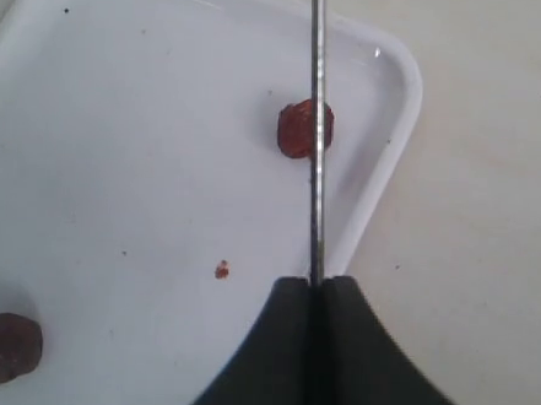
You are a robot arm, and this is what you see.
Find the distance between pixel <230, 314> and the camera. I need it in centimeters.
Roughly 23.0 cm.
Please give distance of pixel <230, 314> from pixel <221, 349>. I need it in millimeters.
Roughly 12 mm.
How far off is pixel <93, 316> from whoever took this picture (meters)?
The depth is 0.242 m.
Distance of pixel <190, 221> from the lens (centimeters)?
Roughly 24.2 cm from the viewpoint.
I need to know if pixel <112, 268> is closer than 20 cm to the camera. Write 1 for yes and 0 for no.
0
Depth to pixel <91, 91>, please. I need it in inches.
10.5 in from the camera.
